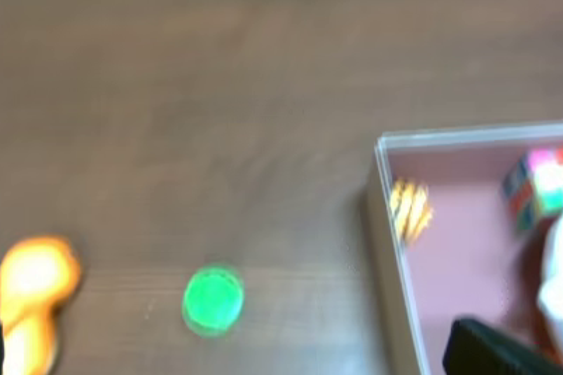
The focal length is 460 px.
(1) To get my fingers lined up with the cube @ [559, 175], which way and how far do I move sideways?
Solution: 27.8 cm to the right
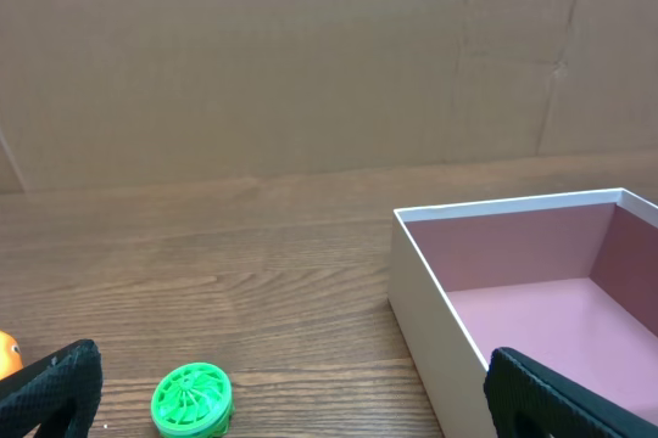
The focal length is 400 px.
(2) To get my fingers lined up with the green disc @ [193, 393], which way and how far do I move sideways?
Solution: 6.5 cm to the left
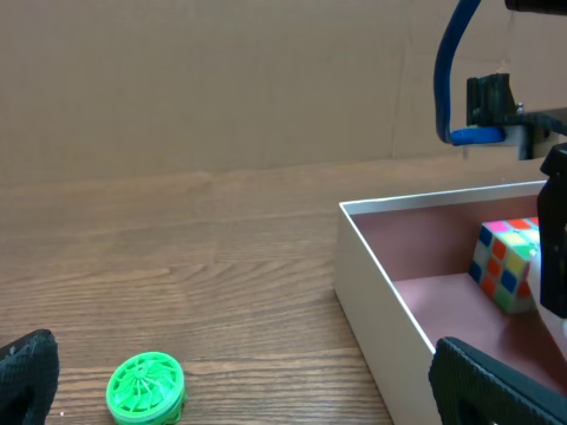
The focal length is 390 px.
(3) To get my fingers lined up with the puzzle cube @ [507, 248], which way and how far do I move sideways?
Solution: 20.8 cm to the right
